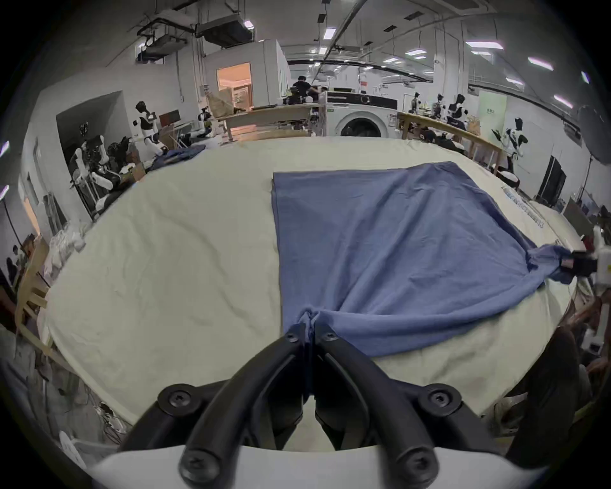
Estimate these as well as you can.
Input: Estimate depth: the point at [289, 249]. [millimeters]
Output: 250 mm
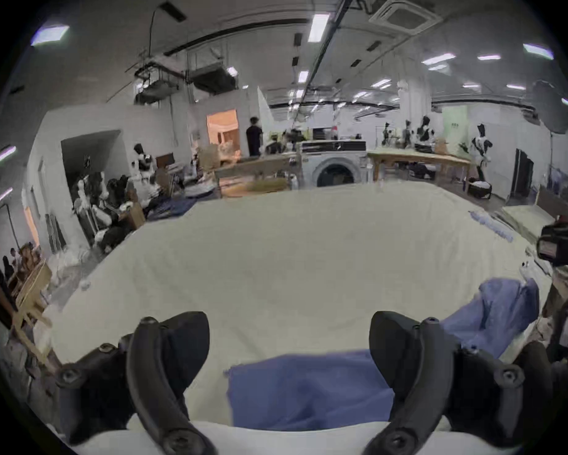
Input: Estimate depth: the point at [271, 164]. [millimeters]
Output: 1496 mm
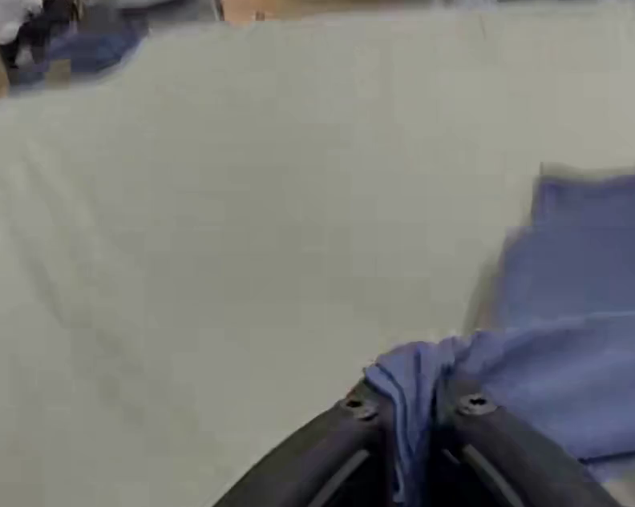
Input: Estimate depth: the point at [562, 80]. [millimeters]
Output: 510 mm
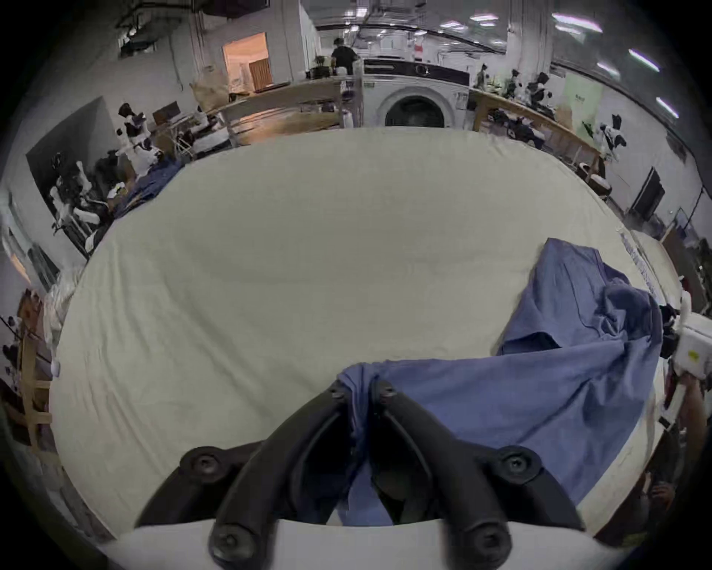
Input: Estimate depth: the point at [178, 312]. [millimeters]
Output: 206 mm
